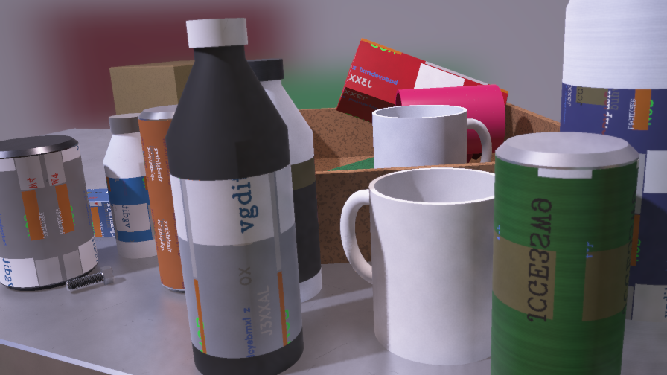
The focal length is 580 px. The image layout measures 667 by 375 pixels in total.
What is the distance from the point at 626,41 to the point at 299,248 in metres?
0.232

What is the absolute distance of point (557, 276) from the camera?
0.217 meters

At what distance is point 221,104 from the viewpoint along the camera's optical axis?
0.930 ft

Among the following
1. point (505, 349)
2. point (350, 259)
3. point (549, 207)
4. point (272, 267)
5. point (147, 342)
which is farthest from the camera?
point (350, 259)

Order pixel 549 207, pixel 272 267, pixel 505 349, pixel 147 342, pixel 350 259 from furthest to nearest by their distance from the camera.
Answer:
pixel 350 259
pixel 147 342
pixel 272 267
pixel 505 349
pixel 549 207

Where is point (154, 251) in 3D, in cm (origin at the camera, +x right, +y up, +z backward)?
(-15.6, -5.6, -50.5)

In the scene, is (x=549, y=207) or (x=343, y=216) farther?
(x=343, y=216)

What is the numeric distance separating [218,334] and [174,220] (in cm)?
12.6

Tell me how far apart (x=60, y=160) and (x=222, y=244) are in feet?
0.698

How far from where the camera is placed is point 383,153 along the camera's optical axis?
52.3 cm

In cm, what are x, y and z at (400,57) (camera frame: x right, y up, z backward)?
(8.5, 16.5, -73.5)

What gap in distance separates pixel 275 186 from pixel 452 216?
0.092 meters

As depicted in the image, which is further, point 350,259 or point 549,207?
point 350,259

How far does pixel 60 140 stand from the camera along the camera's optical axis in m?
0.450

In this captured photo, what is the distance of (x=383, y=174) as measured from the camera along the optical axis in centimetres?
44.9

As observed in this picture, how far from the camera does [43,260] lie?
1.440ft

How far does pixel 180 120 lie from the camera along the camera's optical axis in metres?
0.289

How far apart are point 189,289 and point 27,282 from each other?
0.202 metres

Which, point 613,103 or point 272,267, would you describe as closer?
point 613,103

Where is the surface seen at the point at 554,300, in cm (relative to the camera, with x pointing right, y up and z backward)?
(8.4, -4.3, -22.0)

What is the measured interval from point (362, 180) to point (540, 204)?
0.243m

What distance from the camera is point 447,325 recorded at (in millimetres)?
313

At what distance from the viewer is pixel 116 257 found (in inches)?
20.00
